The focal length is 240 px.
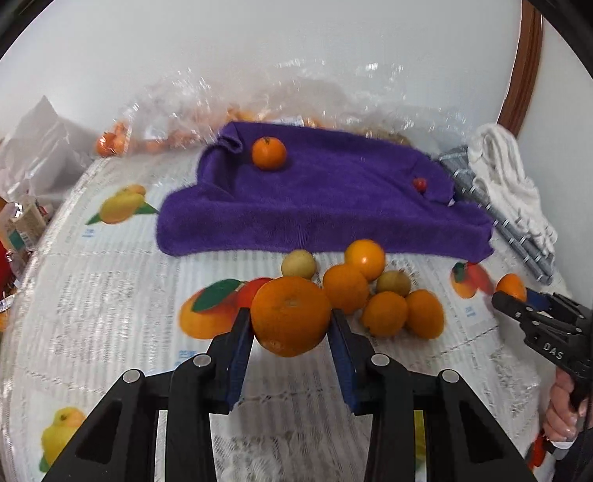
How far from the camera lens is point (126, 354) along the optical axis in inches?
4.49

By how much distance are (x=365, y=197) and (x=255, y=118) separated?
0.199 metres

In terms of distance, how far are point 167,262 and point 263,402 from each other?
0.127m

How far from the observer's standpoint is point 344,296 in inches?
6.01

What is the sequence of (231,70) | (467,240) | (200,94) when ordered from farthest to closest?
(231,70) → (200,94) → (467,240)

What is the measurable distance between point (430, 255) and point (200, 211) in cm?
22.5

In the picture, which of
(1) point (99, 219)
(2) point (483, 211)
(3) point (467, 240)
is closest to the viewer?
(1) point (99, 219)

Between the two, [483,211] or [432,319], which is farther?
[483,211]

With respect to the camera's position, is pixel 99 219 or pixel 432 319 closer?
pixel 432 319

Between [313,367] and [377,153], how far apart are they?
0.332 metres

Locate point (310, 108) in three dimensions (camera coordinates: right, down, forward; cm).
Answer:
(2.4, -21.7, 35.3)

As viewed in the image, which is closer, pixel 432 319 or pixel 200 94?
pixel 432 319

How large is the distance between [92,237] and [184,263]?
11.1cm

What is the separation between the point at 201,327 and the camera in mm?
142

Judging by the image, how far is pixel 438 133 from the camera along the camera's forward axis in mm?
368

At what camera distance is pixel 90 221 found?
0.185 m

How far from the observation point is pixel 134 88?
31.4cm

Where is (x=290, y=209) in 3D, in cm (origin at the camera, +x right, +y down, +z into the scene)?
(-0.4, -2.4, 18.2)

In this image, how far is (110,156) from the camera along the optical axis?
279 mm

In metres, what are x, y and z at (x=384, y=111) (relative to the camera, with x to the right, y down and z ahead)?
(0.157, -0.231, 0.365)

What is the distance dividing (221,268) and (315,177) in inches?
6.50

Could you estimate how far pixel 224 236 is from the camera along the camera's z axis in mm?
182

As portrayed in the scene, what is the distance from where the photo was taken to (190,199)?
169 mm
